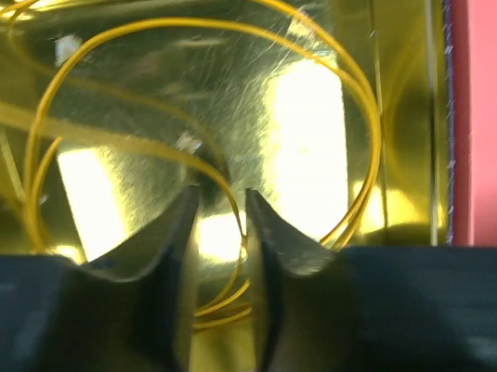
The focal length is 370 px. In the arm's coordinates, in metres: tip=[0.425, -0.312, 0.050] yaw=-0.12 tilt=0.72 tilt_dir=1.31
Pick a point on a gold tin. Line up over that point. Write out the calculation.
Gold tin: at (304, 38)
Spot straight below the gripper: (216, 182)
Offset right in the picture ≈ 0.039 m
Offset up in the picture ≈ 0.066 m
Picture right, in the arm's axes = (cos(yaw), sin(yaw)) = (cos(-0.12), sin(-0.12)) = (0.993, -0.120)
Picture up, in the arm's axes = (-sin(yaw), cos(yaw)) = (0.120, 0.993)
Move = offset right × picture right + offset up × picture up = 0.039 × (0.993, -0.120) + 0.066 × (0.120, 0.993) = (0.047, 0.061) m
New position = tip + move = (0.425, -0.312) + (0.047, 0.061) = (0.472, -0.251) m
Distance to move = √(0.047² + 0.061²) = 0.077 m
Lined up before moving (within 0.02 m)? 0.077 ≥ 0.02, so no
